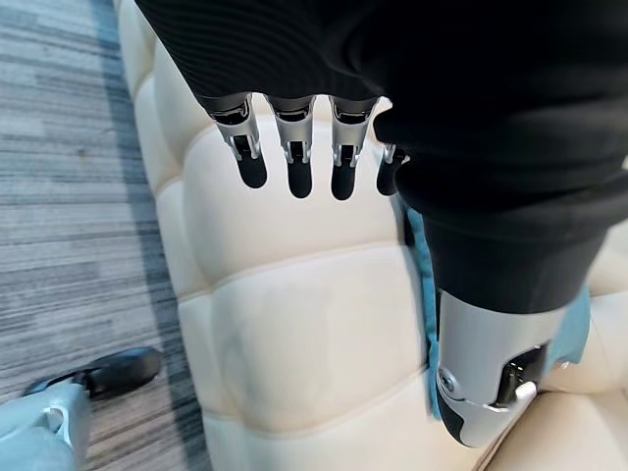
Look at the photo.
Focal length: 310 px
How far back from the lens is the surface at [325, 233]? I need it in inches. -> It's about 13.9 in away.
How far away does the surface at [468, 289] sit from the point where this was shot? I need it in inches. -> Maybe 2.5 in.
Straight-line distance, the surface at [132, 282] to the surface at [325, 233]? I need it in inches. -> Roughly 17.4 in in a straight line.
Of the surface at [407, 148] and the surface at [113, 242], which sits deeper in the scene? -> The surface at [113, 242] is more distant.
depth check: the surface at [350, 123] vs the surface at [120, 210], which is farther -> the surface at [120, 210]
